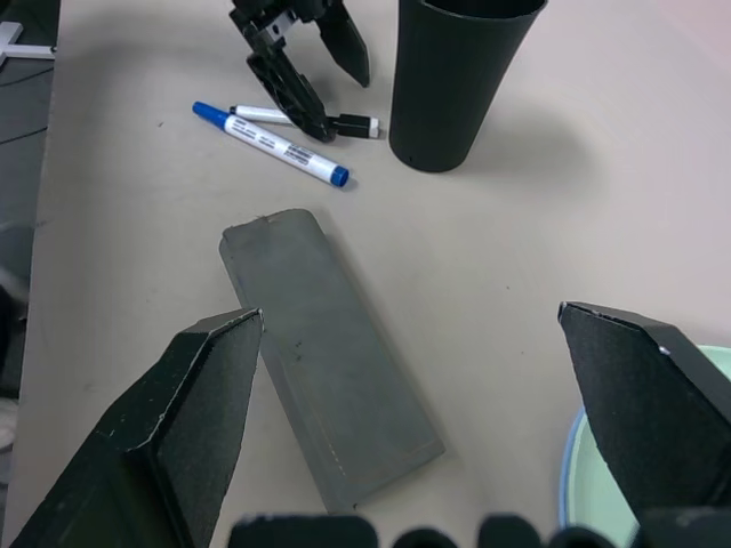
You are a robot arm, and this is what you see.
Of the spot at 273,348 and the spot at 167,160, the one with the larger depth is the spot at 167,160.
Comparing the spot at 90,133 and the spot at 537,446, the smaller distance from the camera belongs to the spot at 537,446.
The spot at 331,215 sits 11.4 in from the camera.
Looking through the camera, the spot at 569,464 is about 8.5 in away.
